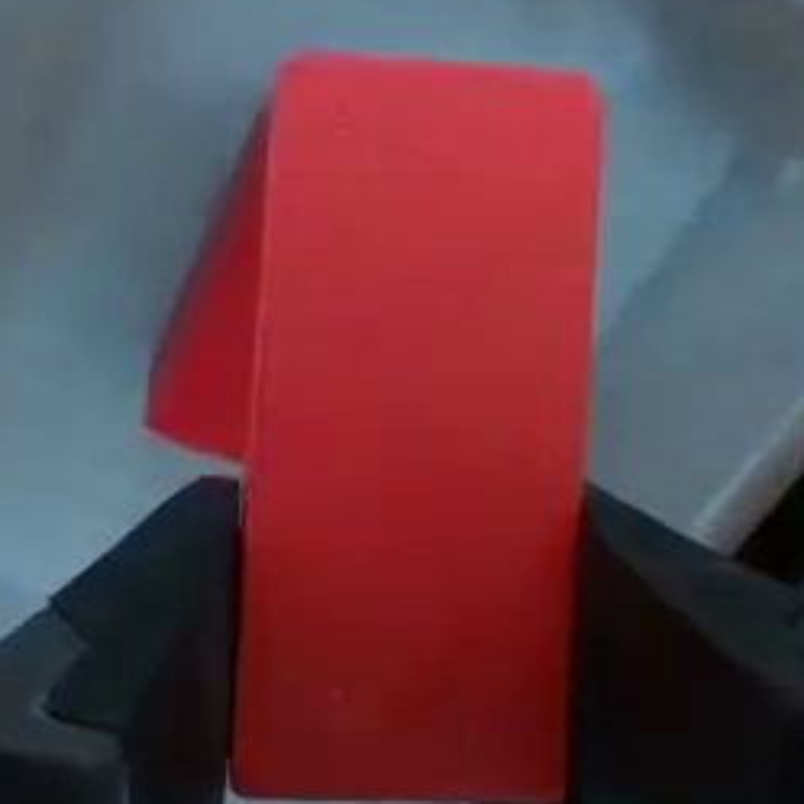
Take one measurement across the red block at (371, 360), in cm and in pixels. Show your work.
Actual size ≈ 6.4 cm
Edges: (344, 798), (390, 63)
Apparent size = √((390 − 344)² + (798 − 63)²) = 736 px
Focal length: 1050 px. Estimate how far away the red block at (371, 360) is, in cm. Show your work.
Distance = focal length × actual size ÷ apparent size = 1050 × 6.4 ÷ 736 = 9.1 cm
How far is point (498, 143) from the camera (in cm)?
9.3
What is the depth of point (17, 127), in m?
0.18
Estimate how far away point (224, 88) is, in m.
0.19
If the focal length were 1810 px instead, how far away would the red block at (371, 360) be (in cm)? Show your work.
Distance = focal length × actual size ÷ apparent size = 1810 × 6.4 ÷ 736 = 15.7 cm
